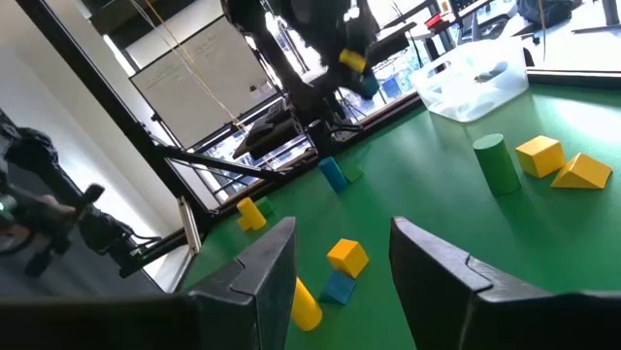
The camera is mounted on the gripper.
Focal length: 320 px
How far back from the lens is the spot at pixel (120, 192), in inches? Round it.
Maybe 126 in.
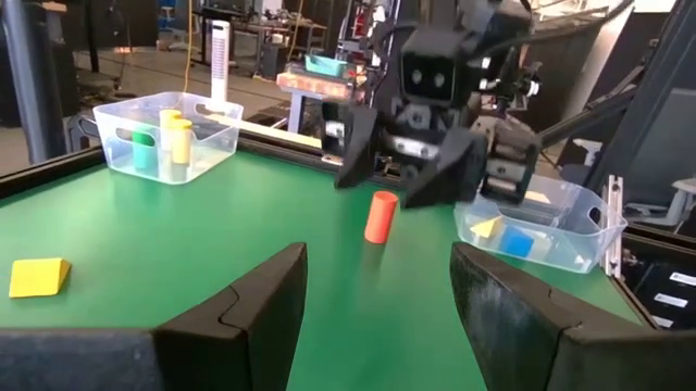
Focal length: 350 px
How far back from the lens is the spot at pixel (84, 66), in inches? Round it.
Maybe 139 in.
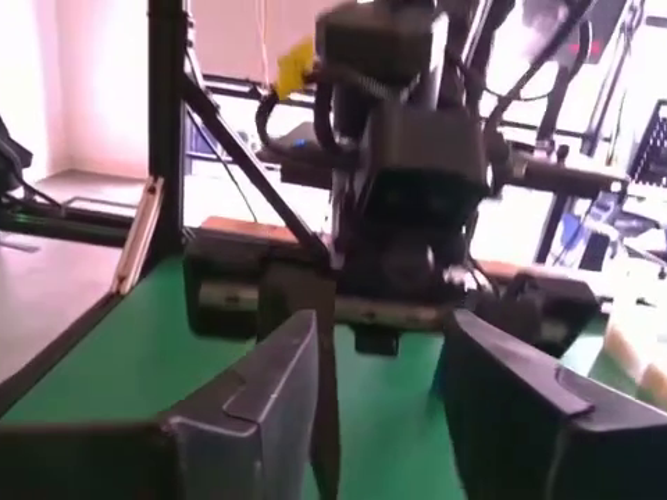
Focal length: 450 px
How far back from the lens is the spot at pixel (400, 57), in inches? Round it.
Maybe 8 in.
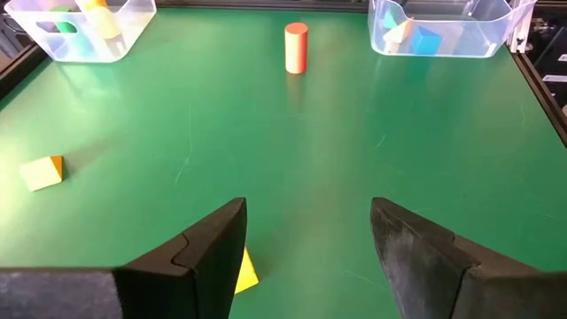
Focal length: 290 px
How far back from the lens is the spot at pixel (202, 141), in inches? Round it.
Maybe 13 in.
